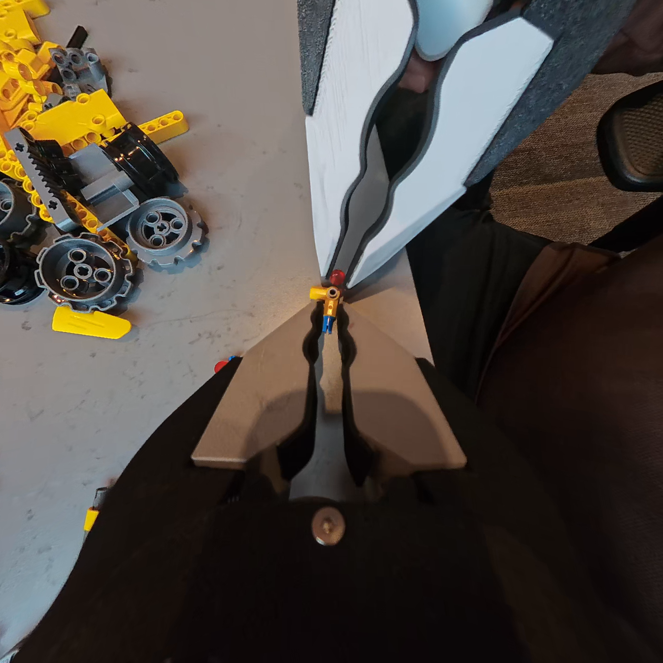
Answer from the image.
What's the camera's distance to point <285, 341> in mm?
About 103 mm.
I want to know how far point <497, 195> is from point <269, 165>. In mm, please.
Looks like 1053 mm.
What is the depth value of point <269, 165> in mm?
It's about 170 mm away.
Distance, point <285, 341> to point <314, 472> in mm?
About 77 mm, straight-line.
Depth reading at point <497, 195> in mm?
I'd estimate 952 mm.
Could you check which is nearer to the camera, point <547, 376> or point <322, 279>?
Point <322, 279> is the nearer one.
In this picture, how far from the camera is point <193, 170> in mm?
Around 167 mm.
Quick one: depth of point <314, 472> in mm?
The depth is 139 mm.
